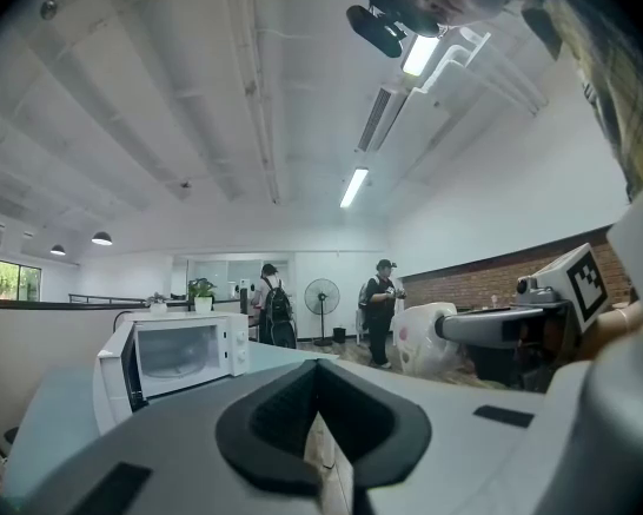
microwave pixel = <177, 360>
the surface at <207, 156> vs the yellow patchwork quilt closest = Can't see any yellow patchwork quilt.
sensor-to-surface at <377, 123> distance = 5 ft.
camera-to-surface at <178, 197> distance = 12 ft.
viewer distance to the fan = 13 ft.
